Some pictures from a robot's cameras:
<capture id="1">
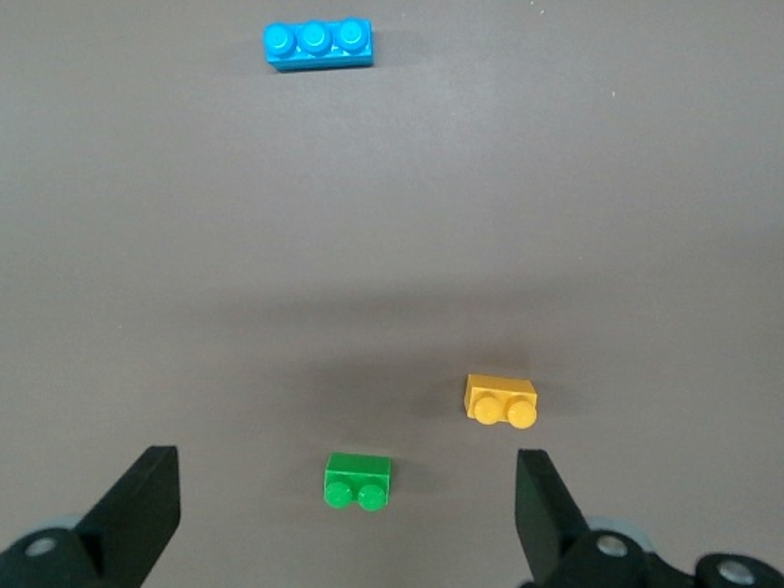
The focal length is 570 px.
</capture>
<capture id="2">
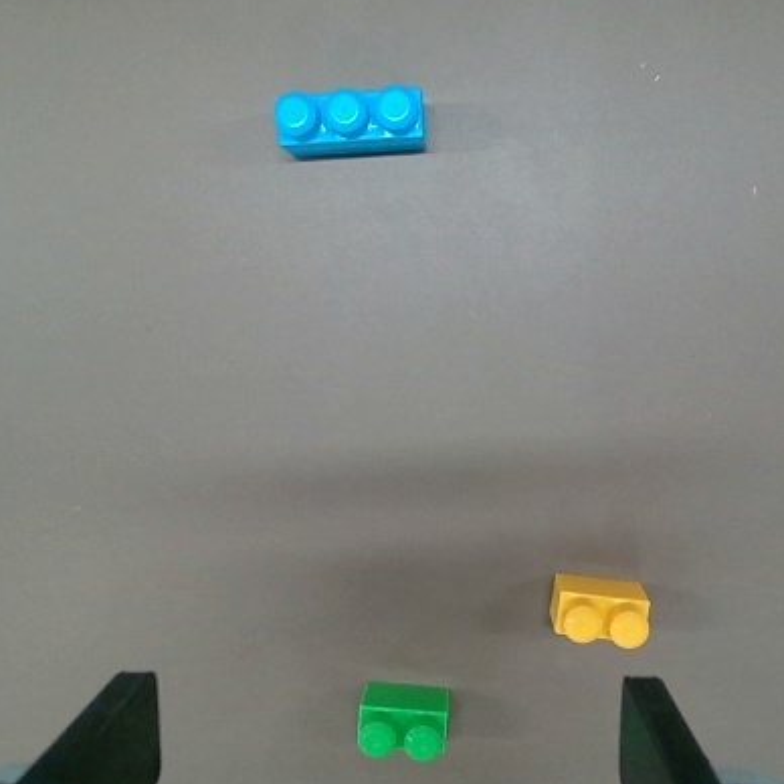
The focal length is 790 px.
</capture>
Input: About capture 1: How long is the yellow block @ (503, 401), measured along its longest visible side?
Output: 66 millimetres
